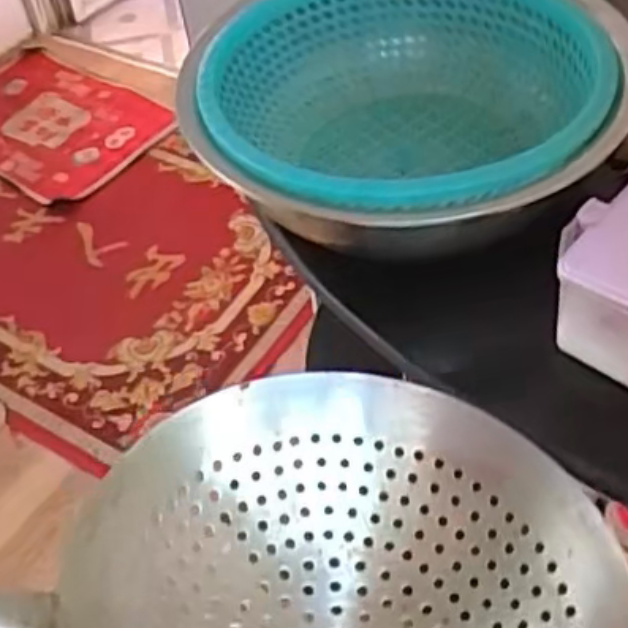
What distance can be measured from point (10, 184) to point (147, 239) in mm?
407

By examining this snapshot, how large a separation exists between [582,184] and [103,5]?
7.176 feet

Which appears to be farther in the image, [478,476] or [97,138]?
[97,138]

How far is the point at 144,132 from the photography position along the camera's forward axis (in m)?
2.06

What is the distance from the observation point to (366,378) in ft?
1.82

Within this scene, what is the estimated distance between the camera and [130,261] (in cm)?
181.2

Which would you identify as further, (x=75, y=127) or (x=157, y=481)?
(x=75, y=127)

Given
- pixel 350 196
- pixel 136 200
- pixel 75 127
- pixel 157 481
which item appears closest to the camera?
pixel 157 481

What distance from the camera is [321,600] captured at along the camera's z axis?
1.720 feet

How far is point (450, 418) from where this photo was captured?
21.71 inches

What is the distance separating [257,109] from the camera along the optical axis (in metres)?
0.74

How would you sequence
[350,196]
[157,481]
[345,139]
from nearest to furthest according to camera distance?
1. [157,481]
2. [350,196]
3. [345,139]

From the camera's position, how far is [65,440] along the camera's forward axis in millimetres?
1595

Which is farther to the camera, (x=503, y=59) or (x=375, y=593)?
(x=503, y=59)

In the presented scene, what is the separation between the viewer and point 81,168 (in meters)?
2.02

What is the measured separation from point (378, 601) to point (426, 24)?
0.49 meters

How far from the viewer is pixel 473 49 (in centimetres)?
78.2

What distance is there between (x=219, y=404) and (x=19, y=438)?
1190mm

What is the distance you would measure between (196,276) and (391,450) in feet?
4.02

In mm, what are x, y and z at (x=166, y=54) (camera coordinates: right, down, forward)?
(-393, -692, 2363)

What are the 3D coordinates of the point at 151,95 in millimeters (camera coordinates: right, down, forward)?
(-396, -532, 2166)

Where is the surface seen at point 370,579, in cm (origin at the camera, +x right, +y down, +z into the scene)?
(3.3, 15.0, 53.4)

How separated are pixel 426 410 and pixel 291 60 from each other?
35.7 centimetres
